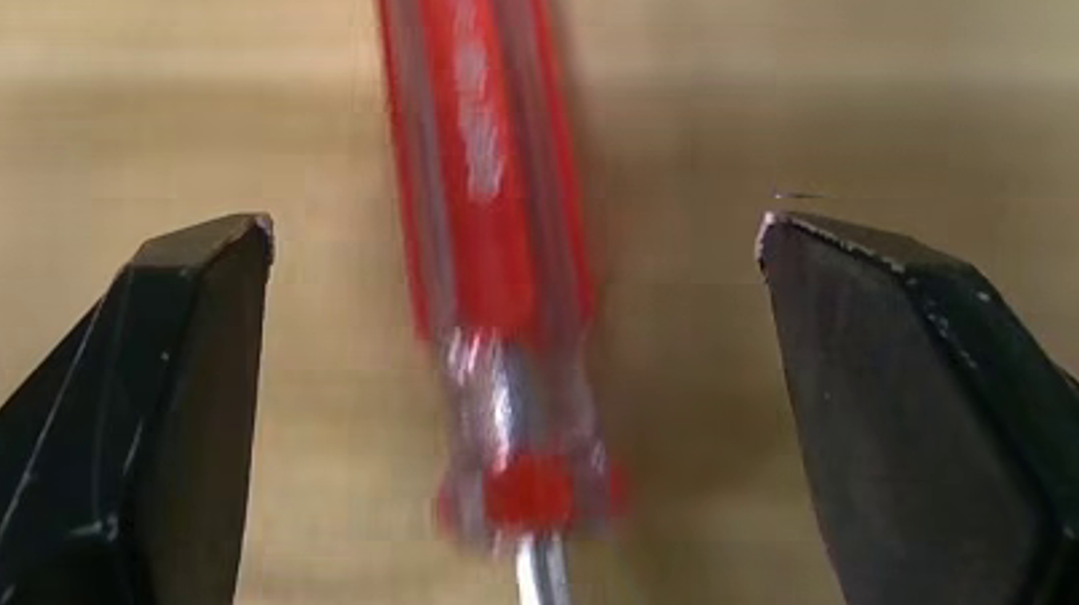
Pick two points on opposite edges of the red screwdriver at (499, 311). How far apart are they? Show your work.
Real size ≈ 2.1 cm
Edge pixels: (415, 322), (595, 299)
Size in the image = √((595 − 415)² + (322 − 299)²) = 181 px
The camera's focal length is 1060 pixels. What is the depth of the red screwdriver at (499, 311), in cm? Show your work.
Distance = focal length × real size ÷ size in the image = 1060 × 2.1 ÷ 181 = 12.3 cm
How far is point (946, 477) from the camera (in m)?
0.071
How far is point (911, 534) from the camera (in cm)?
7.5
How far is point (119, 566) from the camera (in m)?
0.063
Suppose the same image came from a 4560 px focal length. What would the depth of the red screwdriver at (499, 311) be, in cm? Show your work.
Distance = focal length × real size ÷ size in the image = 4560 × 2.1 ÷ 181 = 52.9 cm
